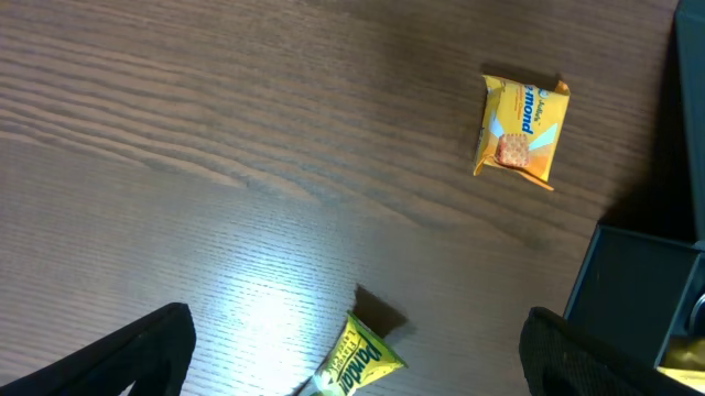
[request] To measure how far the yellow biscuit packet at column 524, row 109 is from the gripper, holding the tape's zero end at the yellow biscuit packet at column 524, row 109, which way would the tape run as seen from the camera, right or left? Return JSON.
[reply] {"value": "left"}
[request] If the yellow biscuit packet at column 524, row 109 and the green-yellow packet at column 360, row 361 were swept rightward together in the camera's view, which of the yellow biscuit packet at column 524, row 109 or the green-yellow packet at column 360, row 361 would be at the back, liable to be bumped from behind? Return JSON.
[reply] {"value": "the green-yellow packet"}
